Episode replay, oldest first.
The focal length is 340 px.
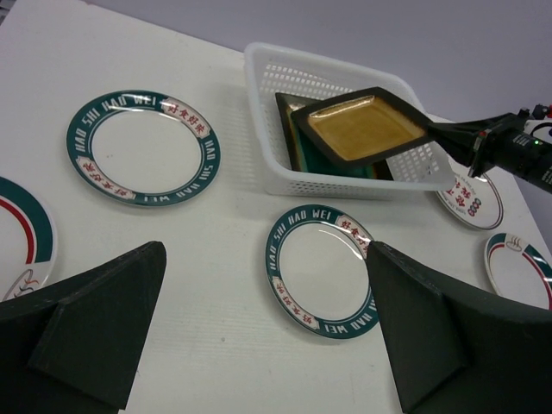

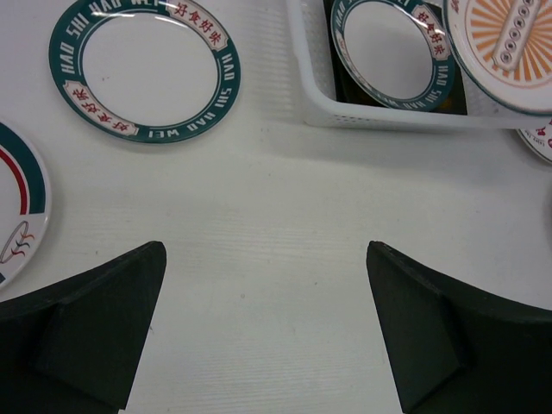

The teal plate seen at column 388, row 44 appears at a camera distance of 19in.
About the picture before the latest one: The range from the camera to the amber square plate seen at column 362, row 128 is 22in.
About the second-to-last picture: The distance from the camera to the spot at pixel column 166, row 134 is 19in.
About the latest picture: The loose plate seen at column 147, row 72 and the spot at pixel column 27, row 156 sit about 6in from each other.
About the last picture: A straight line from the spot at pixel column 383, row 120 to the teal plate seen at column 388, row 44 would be 8in long.
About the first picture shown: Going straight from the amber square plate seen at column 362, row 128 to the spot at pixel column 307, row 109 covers 4in.
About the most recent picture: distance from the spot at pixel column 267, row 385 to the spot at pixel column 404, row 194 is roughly 11in
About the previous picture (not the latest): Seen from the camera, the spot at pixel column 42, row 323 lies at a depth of 3in.
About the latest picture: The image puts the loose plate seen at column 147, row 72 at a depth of 15in.
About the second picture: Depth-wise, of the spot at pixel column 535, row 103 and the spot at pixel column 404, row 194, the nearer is the spot at pixel column 535, row 103.
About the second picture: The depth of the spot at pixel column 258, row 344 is 14in.
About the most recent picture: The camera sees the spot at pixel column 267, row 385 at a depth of 14in.
